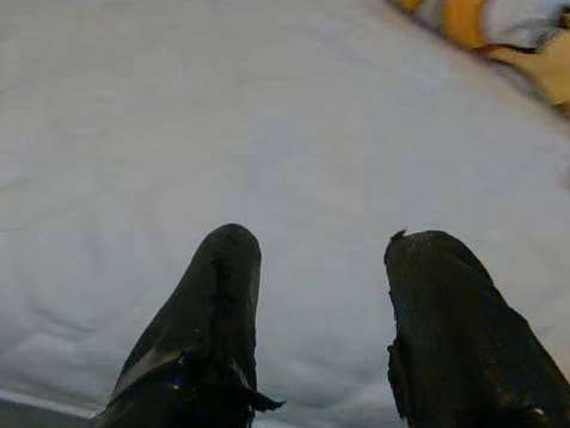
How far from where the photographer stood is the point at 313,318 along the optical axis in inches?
12.77

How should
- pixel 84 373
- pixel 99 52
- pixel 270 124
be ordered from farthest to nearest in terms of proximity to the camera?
pixel 99 52 > pixel 270 124 > pixel 84 373

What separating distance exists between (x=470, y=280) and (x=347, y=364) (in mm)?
248

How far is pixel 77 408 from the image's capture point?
0.344m

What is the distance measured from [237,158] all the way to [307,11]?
32.1 centimetres

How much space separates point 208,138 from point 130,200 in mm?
97

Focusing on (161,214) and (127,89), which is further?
(127,89)

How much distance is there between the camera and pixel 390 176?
1.306 feet

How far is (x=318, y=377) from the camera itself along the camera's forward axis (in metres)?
0.310

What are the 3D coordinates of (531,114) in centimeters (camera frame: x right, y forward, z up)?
(22.3, 43.4, 9.1)

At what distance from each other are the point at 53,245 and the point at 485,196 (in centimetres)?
34.3

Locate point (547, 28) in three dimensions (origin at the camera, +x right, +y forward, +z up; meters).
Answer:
(0.242, 0.438, 0.171)

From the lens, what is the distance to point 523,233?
0.343 meters

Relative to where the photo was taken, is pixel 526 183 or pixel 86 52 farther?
pixel 86 52

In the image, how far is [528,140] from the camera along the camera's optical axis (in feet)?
1.343

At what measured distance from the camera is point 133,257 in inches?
14.60

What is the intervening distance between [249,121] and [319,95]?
0.265ft

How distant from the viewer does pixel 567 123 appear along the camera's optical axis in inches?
16.42

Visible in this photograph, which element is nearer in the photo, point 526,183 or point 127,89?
point 526,183

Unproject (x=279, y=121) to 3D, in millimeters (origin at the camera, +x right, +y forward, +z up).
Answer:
(-6, 467, 90)

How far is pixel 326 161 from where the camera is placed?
1.375 ft

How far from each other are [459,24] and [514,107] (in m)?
0.129

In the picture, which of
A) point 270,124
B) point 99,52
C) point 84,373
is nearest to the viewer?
point 84,373
